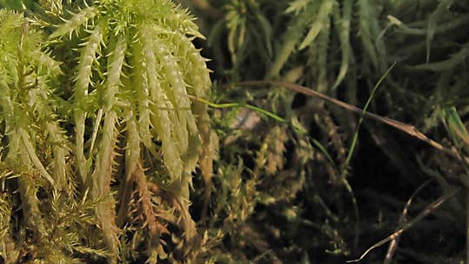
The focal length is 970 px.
**Question:** What's the range from the camera to the green moss clump at x=134, y=102? Measure in mm. Reply in plain English.
**Answer:** About 179 millimetres.

**Question:** In this picture, how far from the camera is the spot at x=120, y=188? Measure in mm. Reply in plain English.
**Answer:** Approximately 184 millimetres.

**Question:** What's the distance to the thin brown stick at x=355, y=110 from the camera position? Measure in mm. Reply in plain English.
**Answer:** It's roughly 184 millimetres from the lens.

**Question:** Depth of the spot at x=307, y=115 from the viewer? Measure in mm. Reply in plain English.
**Answer:** About 208 millimetres.

**Question:** Give me the depth of the spot at x=199, y=84. Measure in mm. Reply in plain English.
**Answer:** Around 186 millimetres.

**Question:** From the spot at x=199, y=84, how far is the green moss clump at x=134, y=102? Measure in mm. Reply in plain English.
**Answer:** It's about 15 millimetres.

**Question:** I'd like the distance from the camera to the spot at x=286, y=174. Measure in mm. Reply in plain English.
**Answer:** Roughly 203 millimetres from the viewpoint.

